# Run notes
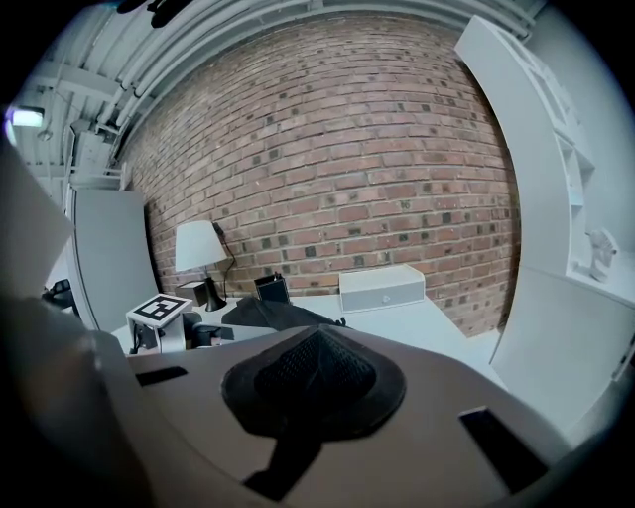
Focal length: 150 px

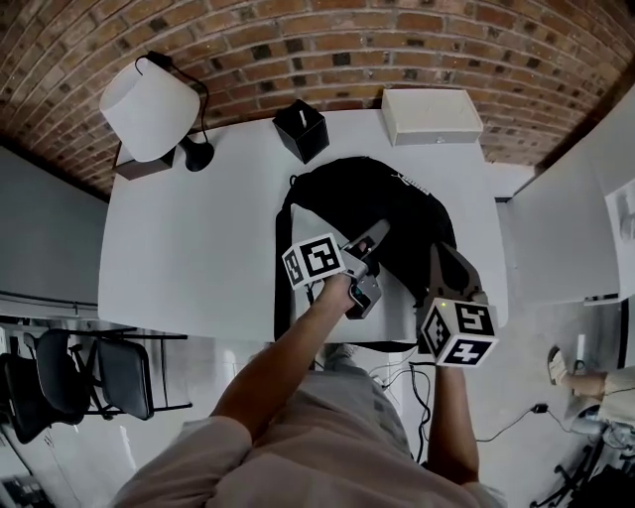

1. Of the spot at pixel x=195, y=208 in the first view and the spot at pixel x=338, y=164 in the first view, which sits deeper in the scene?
The spot at pixel x=195, y=208 in the first view.
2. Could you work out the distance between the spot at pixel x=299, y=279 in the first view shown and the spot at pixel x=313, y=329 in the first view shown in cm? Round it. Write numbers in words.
Fifty centimetres.
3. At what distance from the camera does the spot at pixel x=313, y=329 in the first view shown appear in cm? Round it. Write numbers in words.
Ten centimetres.
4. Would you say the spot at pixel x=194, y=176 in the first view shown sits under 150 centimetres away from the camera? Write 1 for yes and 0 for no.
1
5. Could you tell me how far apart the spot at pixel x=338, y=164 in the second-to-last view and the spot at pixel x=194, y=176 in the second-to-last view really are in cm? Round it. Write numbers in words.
Seventy-five centimetres.
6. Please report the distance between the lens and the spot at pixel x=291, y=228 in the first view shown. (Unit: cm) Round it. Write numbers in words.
Fifty-six centimetres.
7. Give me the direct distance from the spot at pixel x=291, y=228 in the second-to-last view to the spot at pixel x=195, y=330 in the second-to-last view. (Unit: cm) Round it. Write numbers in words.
Forty-seven centimetres.
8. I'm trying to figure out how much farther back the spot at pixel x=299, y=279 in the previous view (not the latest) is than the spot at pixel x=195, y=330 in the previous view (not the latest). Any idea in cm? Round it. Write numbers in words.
Forty-six centimetres.
